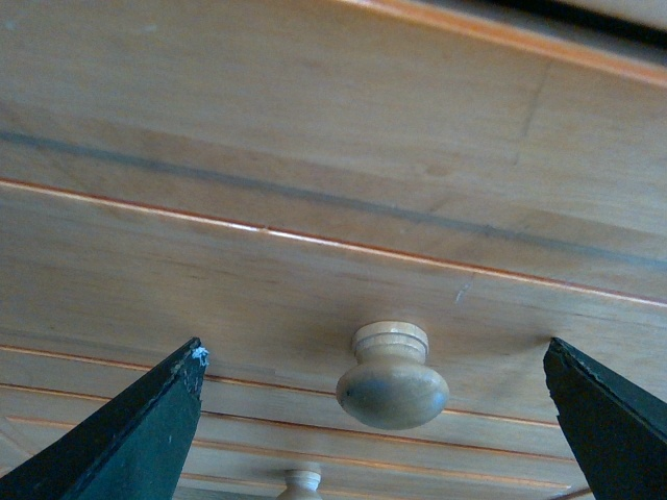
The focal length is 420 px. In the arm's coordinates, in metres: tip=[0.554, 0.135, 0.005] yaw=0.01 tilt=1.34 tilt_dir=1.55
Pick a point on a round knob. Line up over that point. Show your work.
Round knob: at (393, 378)
Where the gripper would land: (366, 348)
Offset right in the picture ≈ 0.003 m
Offset up in the picture ≈ -0.012 m
Picture right, in the arm's axes = (cos(yaw), sin(yaw)) = (cos(0.01), sin(0.01)) = (1.000, 0.010)
Picture up, in the arm's axes = (-sin(yaw), cos(yaw)) = (-0.010, 1.000)
Move = offset right · picture right + offset up · picture up = 0.003 · (1.000, 0.010) + (-0.012) · (-0.010, 1.000) = (0.003, -0.012) m
Goal = tip + move = (0.554, 0.135) + (0.003, -0.012) = (0.557, 0.123) m
Distance to move = √(0.003² + (-0.012)²) = 0.012 m
Already lined up (within 0.02 m)? 0.012 < 0.02, so yes
